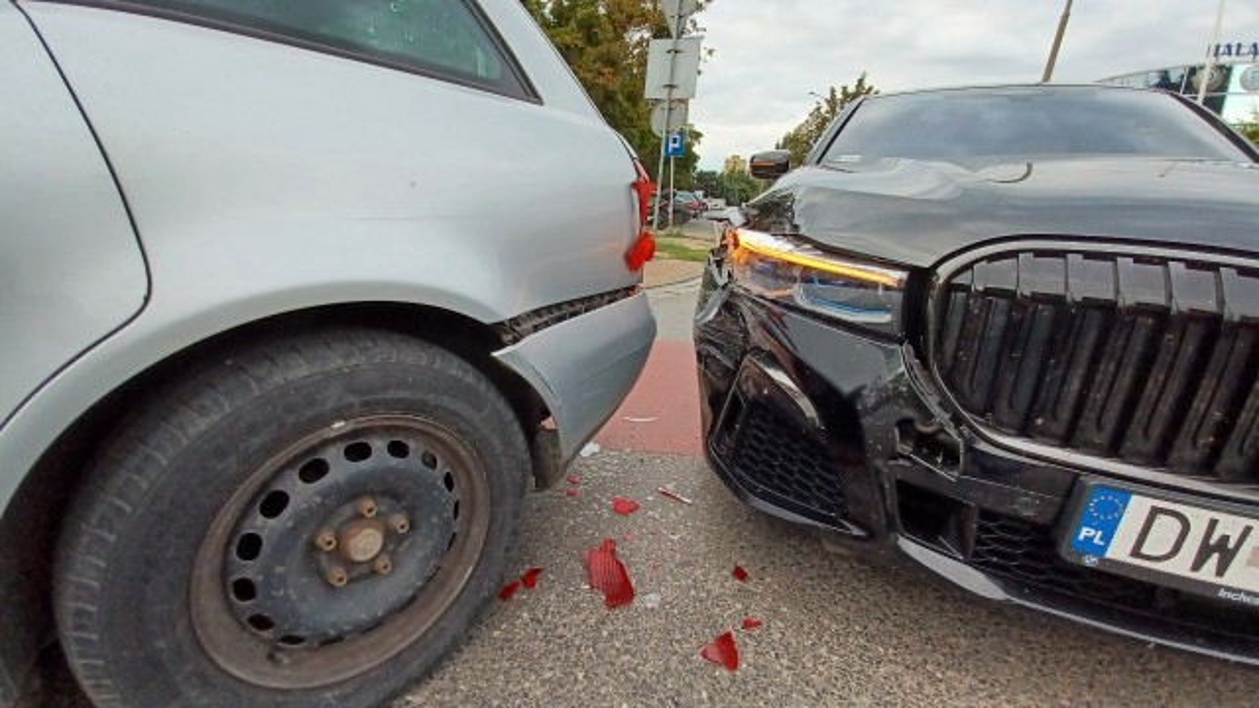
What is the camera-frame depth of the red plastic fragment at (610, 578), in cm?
174.7
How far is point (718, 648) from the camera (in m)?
1.476
